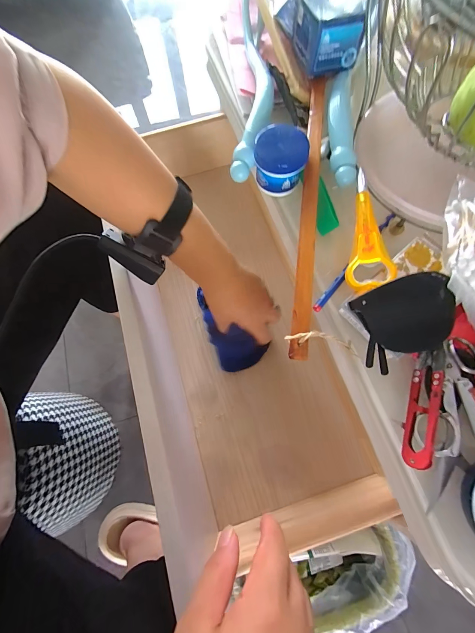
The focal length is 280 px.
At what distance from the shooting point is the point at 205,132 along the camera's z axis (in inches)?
19.16

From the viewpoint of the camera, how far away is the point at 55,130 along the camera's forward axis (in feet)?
0.605

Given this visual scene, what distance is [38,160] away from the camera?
0.586 ft

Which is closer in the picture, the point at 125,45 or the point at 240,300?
the point at 240,300

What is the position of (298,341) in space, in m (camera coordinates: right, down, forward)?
(0.046, 0.020, 0.215)

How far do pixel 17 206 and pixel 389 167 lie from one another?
1.212 feet

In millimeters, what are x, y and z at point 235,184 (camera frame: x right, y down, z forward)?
(-4, -296, 630)

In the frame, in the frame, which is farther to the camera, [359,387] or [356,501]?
[356,501]

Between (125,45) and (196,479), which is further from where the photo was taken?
(125,45)

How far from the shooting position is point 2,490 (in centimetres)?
22.5

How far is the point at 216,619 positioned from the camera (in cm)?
14.7

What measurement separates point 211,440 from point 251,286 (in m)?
0.242

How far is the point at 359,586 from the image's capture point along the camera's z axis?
44.7 centimetres

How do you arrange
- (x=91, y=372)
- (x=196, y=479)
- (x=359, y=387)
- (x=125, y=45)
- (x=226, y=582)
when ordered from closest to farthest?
(x=226, y=582)
(x=359, y=387)
(x=196, y=479)
(x=91, y=372)
(x=125, y=45)

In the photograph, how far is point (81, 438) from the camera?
0.517 metres

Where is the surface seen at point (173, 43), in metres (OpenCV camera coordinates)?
(-0.253, -1.088, 1.117)

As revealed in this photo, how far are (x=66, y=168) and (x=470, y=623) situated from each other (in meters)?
0.935

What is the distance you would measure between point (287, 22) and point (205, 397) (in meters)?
0.479

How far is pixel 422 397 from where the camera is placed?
216mm

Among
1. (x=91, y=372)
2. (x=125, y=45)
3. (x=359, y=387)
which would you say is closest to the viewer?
(x=359, y=387)

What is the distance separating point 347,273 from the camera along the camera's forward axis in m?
0.236

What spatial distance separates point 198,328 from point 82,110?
0.313 meters

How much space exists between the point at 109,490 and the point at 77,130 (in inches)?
26.94
